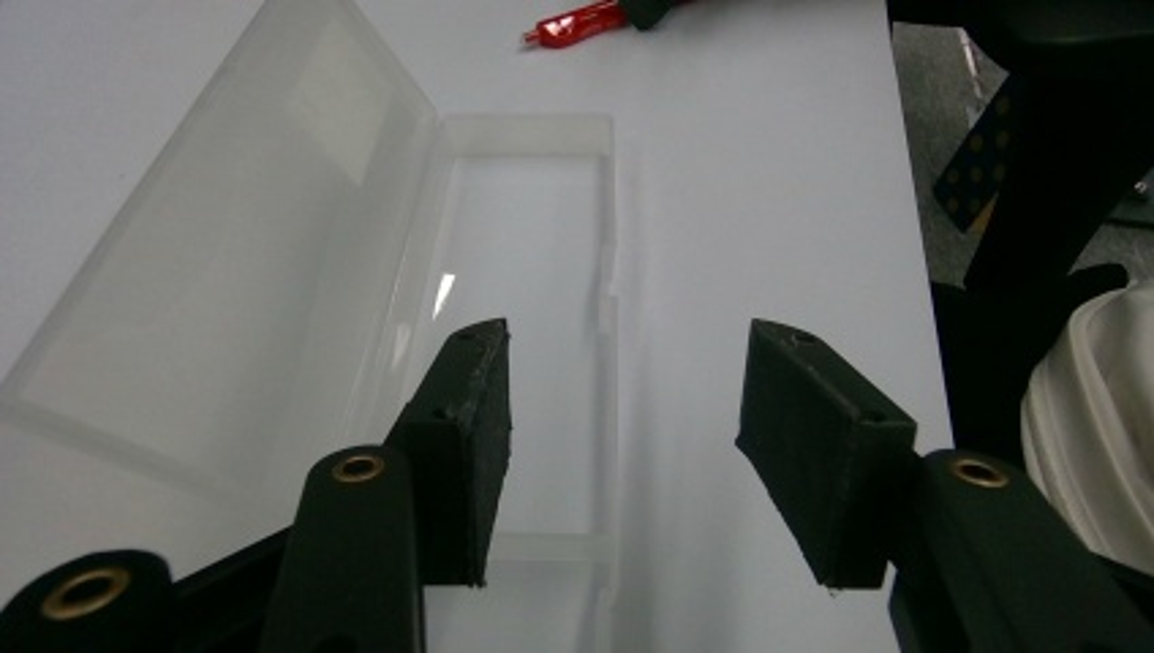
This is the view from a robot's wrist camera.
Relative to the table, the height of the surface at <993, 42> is 0.000 meters.
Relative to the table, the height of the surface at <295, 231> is 0.053 meters.
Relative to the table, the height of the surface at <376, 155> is 0.039 meters.
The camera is 0.169 meters above the table.
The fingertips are 0.072 meters off the table.
